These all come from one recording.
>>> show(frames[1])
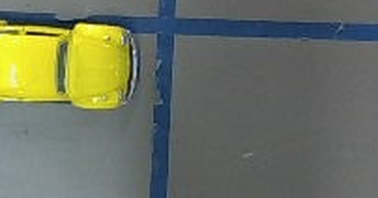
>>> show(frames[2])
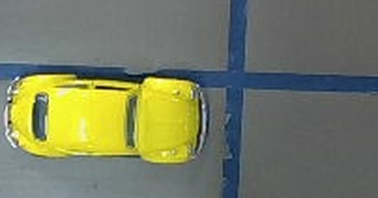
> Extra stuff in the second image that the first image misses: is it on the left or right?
left
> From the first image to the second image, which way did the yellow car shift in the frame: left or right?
right
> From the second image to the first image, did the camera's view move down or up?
down
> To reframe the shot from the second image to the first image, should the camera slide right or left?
right
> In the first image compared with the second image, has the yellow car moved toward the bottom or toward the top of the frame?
toward the top
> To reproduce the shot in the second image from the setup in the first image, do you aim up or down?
up
